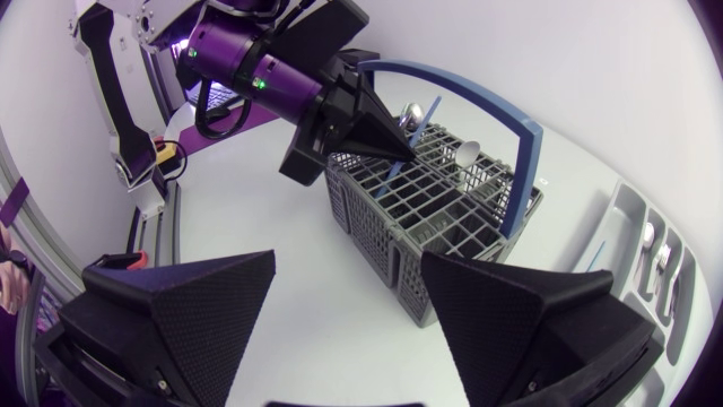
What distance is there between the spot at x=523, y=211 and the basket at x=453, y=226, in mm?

~57 mm

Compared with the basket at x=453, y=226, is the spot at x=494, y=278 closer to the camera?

yes

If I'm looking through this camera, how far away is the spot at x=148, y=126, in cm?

~212.3 cm

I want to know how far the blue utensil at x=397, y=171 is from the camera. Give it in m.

~0.238 m

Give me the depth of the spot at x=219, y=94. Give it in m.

~0.948 m

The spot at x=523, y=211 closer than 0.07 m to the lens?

no

